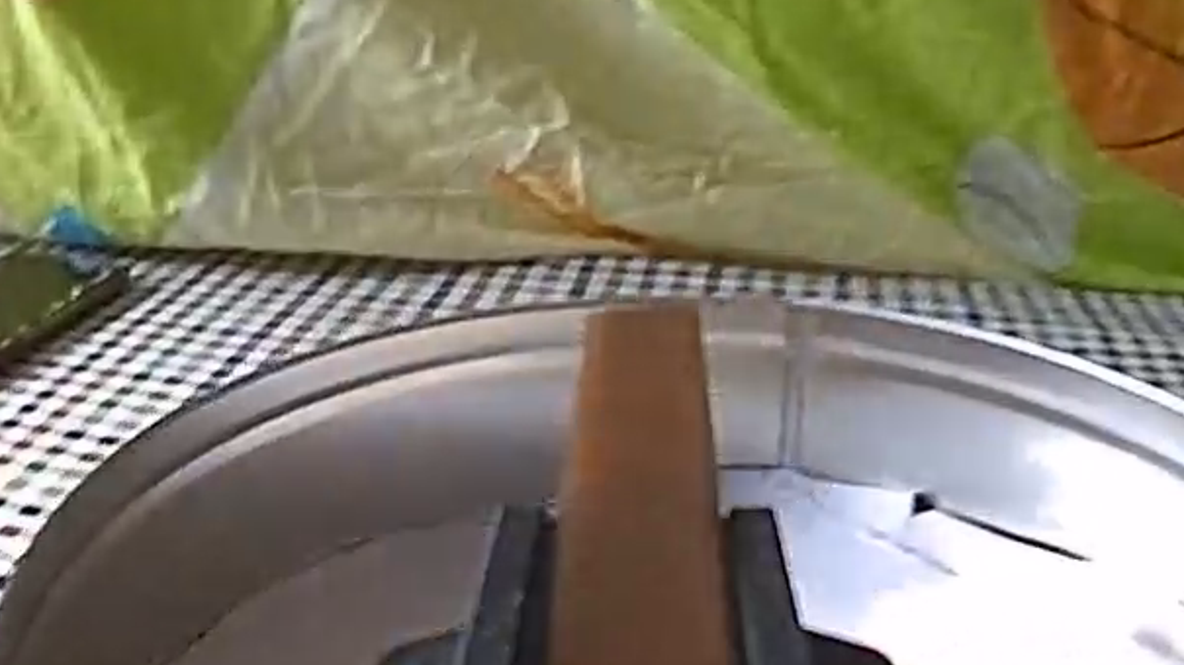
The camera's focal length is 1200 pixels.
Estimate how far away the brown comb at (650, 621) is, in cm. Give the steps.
Real size: about 1.6 cm
Opposite edges: (549, 623), (729, 620)
Apparent size = sqrt((729 - 549)^2 + (623 - 620)^2) = 180 px
Distance = focal length * real size / apparent size = 1200 * 1.6 / 180 = 10.7 cm
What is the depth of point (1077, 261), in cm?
52.5
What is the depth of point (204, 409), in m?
0.256
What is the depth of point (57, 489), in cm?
33.4
